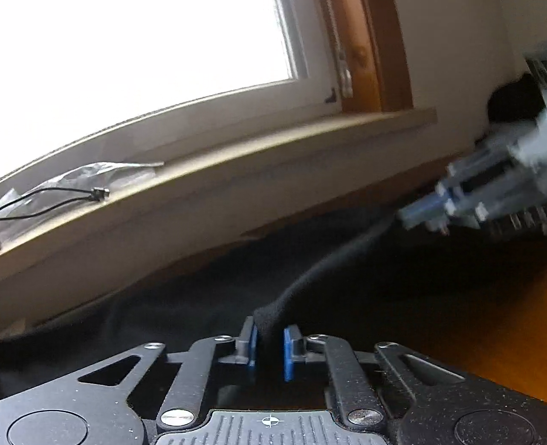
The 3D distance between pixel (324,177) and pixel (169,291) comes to 11.2 inches.
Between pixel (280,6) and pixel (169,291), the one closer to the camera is pixel (169,291).
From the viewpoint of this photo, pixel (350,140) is 17.0 inches away.
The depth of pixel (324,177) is 18.8 inches.
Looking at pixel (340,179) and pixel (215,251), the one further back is pixel (340,179).
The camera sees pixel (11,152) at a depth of 14.0 inches.
